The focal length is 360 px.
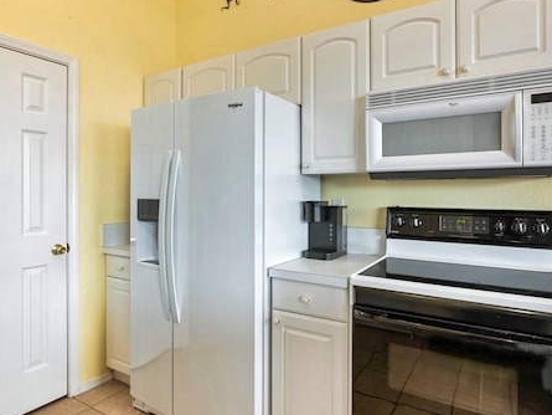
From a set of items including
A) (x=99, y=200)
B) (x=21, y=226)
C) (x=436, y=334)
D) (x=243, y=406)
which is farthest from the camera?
(x=99, y=200)

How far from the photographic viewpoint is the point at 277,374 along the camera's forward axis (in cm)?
175

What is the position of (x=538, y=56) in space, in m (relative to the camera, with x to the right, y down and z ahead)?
(1.08, -0.62, 1.43)

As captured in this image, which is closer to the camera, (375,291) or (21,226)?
(375,291)

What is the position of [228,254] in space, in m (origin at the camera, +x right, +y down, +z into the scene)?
(-0.23, 0.22, 1.72)

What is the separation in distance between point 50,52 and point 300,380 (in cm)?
231

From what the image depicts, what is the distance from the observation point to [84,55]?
7.55 ft

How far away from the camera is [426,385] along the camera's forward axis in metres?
1.42

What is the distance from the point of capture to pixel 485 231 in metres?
1.76

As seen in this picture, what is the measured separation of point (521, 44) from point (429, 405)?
1509 mm

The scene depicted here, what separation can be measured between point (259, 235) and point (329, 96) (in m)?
0.84

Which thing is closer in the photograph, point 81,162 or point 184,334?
point 184,334

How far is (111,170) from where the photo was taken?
2486 millimetres

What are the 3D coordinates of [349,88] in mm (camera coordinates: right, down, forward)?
(383, -625, 1838)

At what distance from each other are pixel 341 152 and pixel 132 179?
4.03 ft

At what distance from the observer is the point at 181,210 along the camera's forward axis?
185 centimetres

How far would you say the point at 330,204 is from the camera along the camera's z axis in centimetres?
202

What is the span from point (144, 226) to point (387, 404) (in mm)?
1534

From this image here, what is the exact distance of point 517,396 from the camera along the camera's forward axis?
1258 millimetres

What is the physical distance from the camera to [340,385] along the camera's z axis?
1596 millimetres

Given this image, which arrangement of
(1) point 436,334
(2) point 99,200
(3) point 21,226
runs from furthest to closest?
(2) point 99,200 → (3) point 21,226 → (1) point 436,334

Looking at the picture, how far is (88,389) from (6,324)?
2.30 feet

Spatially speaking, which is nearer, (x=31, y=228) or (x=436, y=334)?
(x=436, y=334)
